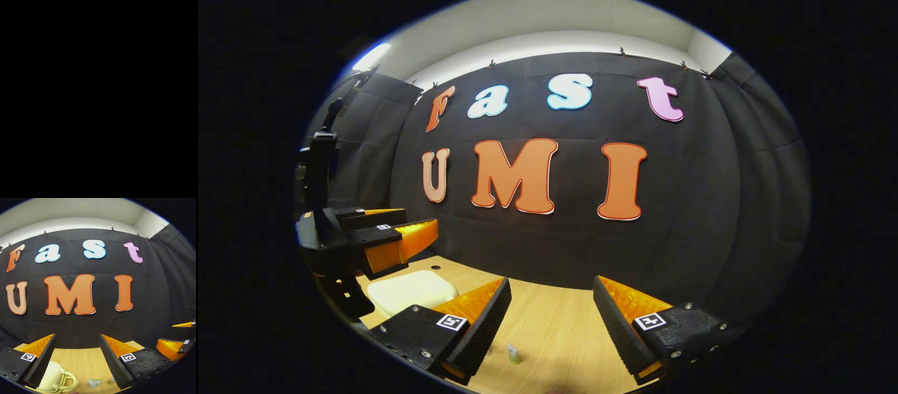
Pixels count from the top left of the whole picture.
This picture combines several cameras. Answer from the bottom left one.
The distance between the lens and the table seen at <81, 364> is 44.1 cm.
Measured from the camera, pixel <78, 284> is 65.3 cm away.
The table seen at <81, 364> and pixel <118, 248> sit about 117.2 cm from each other.
